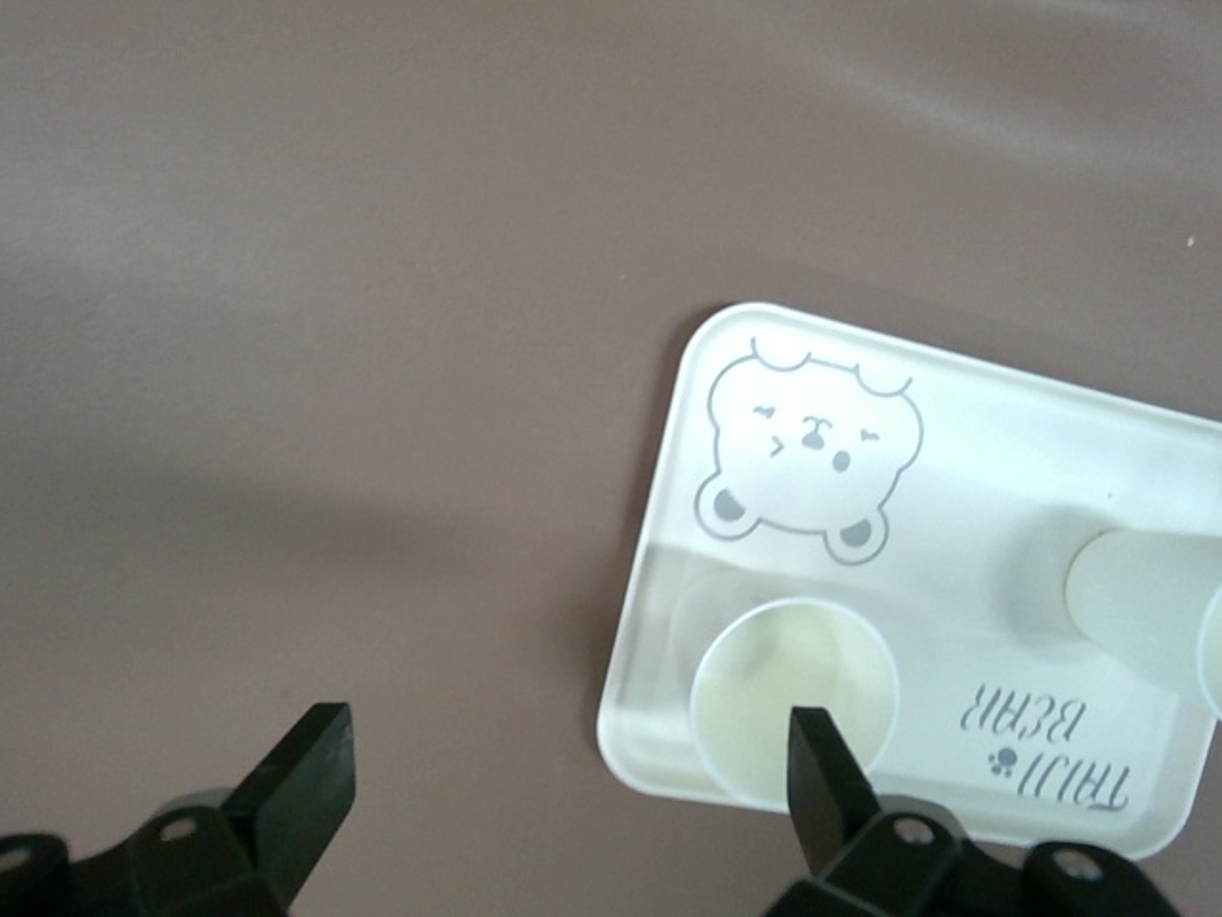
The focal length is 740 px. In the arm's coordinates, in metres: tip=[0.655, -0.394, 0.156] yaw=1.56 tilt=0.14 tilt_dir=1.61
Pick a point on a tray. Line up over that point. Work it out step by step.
Tray: pixel (951, 501)
Going straight down, the gripper lands at: (540, 580)
Offset right in the image: about 0.192 m
Offset up in the image: about 0.029 m
Image right, in the arm's axes = (cos(yaw), sin(yaw)) = (cos(1.56), sin(1.56)) = (0.011, 1.000)
Image up, in the arm's axes = (-sin(yaw), cos(yaw)) = (-1.000, 0.011)
Move = offset right * image right + offset up * image up = 0.192 * (0.011, 1.000) + 0.029 * (-1.000, 0.011) = (-0.027, 0.192) m
Target = tip + move = (0.655, -0.394) + (-0.027, 0.192) = (0.628, -0.202) m
Length of the move = sqrt((-0.027)^2 + 0.192^2) = 0.194 m
Lined up to begin with (within 0.02 m)? 0.194 >= 0.02, so no
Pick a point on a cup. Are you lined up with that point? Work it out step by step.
Cup: pixel (799, 650)
Going straight down, the gripper lands at: (540, 580)
Offset right in the image: about 0.117 m
Offset up in the image: about -0.037 m
Image right, in the arm's axes = (cos(yaw), sin(yaw)) = (cos(1.56), sin(1.56)) = (0.011, 1.000)
Image up, in the arm's axes = (-sin(yaw), cos(yaw)) = (-1.000, 0.011)
Move = offset right * image right + offset up * image up = 0.117 * (0.011, 1.000) + (-0.037) * (-1.000, 0.011) = (0.038, 0.117) m
Target = tip + move = (0.655, -0.394) + (0.038, 0.117) = (0.693, -0.277) m
Length of the move = sqrt(0.038^2 + 0.117^2) = 0.123 m
Lined up (within 0.02 m)? 0.123 >= 0.02, so no
